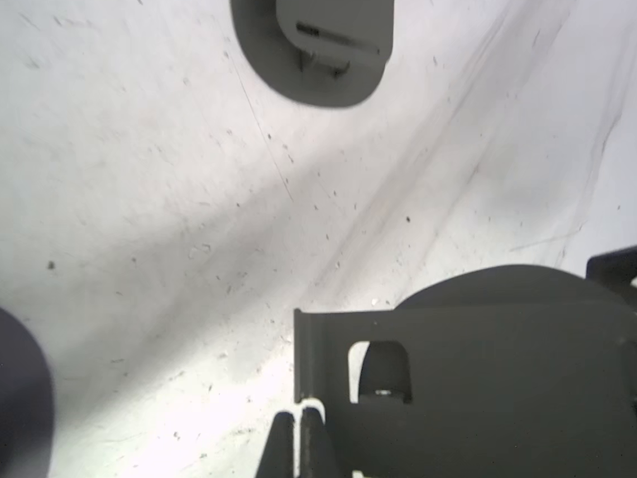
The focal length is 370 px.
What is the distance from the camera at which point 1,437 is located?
4.03 inches

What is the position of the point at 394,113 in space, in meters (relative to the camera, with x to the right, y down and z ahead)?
(0.037, -0.059, 0.188)

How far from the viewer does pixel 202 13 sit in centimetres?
13.3

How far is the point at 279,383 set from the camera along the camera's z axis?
155 millimetres

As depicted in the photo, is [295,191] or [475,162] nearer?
[295,191]

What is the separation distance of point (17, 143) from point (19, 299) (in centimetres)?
4.4

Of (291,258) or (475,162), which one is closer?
(291,258)

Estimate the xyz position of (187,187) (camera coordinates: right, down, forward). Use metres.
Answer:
(-0.047, -0.017, 0.132)

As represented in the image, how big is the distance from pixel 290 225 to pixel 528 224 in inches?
6.81

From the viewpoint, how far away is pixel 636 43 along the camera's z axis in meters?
0.348

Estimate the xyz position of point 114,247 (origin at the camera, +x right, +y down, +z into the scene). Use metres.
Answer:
(-0.067, 0.002, 0.119)

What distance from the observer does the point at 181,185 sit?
0.130m

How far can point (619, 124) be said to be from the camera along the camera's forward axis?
32.7 cm

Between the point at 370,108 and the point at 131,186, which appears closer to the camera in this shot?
the point at 131,186

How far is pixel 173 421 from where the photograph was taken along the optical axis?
132 millimetres

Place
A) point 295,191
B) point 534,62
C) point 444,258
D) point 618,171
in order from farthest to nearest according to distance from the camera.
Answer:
point 618,171 → point 534,62 → point 444,258 → point 295,191

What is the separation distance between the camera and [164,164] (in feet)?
0.415

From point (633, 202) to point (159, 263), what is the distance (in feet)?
1.254

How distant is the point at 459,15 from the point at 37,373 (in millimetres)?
250

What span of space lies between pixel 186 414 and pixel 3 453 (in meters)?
0.053

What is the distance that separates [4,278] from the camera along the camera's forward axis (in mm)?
103

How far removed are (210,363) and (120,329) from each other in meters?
0.034

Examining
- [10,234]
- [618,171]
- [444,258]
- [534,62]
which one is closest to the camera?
[10,234]
